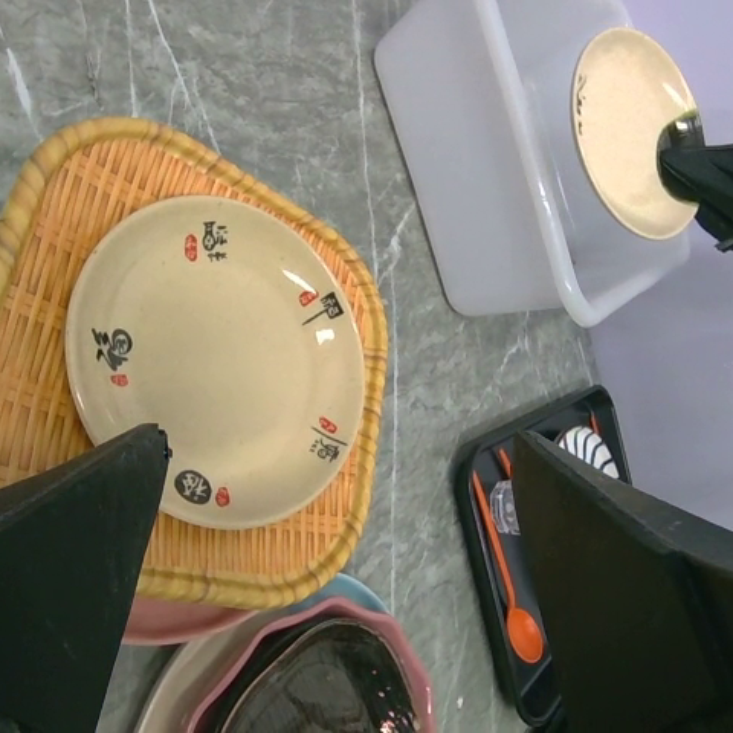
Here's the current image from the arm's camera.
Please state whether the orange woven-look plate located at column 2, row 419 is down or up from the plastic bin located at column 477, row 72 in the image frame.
down
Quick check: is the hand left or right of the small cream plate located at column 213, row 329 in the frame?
right
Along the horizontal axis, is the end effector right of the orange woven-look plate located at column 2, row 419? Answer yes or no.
yes
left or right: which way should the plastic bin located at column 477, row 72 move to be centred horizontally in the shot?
left
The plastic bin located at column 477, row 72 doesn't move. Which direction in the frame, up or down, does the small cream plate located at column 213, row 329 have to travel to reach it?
up
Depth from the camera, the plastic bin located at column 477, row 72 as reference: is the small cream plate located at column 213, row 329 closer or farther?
closer
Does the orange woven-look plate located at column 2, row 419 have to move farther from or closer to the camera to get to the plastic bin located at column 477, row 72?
farther
